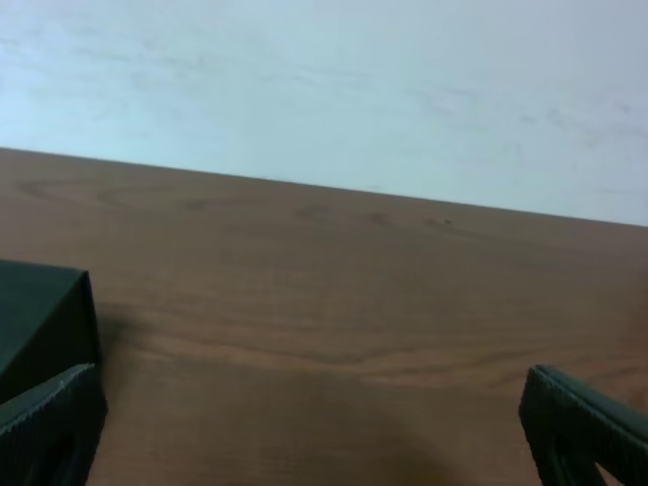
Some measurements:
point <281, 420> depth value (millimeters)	286
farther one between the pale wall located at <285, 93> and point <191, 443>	pale wall located at <285, 93>
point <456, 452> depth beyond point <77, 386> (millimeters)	200
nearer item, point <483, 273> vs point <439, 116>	point <483, 273>
